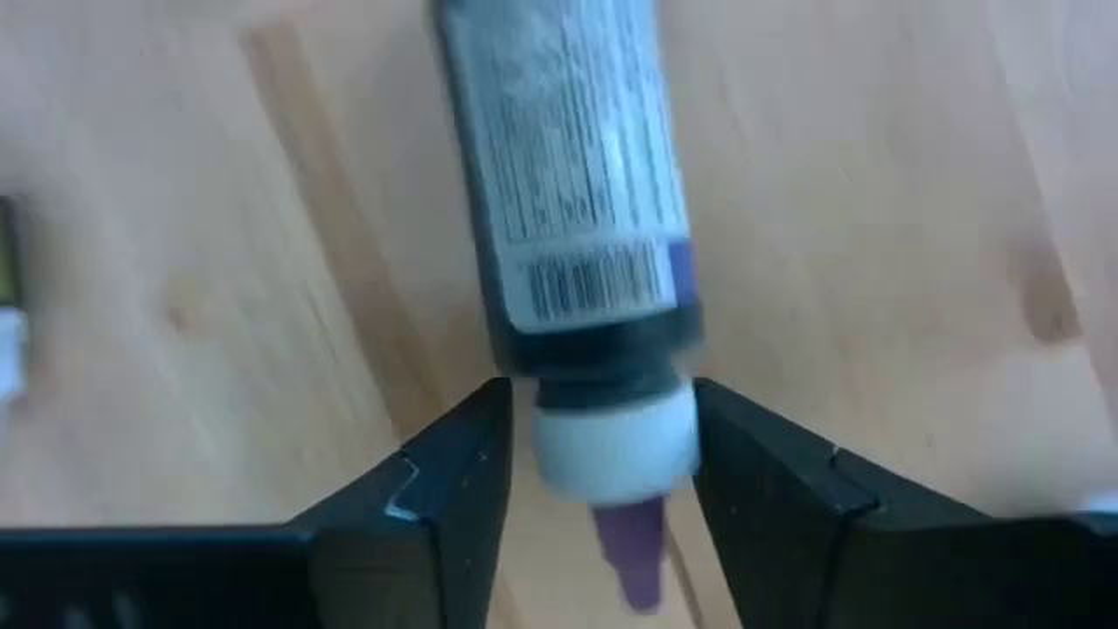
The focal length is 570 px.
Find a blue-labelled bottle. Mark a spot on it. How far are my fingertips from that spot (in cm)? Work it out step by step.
Where the fingertips would meet: pixel (612, 411), depth ≈ 10.9 cm
Blue-labelled bottle: pixel (552, 60), depth ≈ 7.5 cm
Forward = object depth − fingertip depth = 7.5 − 10.9 = -3.4 cm
Right of the fingertips ≈ -1.1 cm
Down from the fingertips ≈ -5.2 cm
Total distance = √(forward² + right² + down²) = √((-3.4)² + (-1.1)² + (-5.2)²) = 6.3 cm
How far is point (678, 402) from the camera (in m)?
0.086
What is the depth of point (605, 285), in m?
0.078
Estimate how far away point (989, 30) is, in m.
0.102
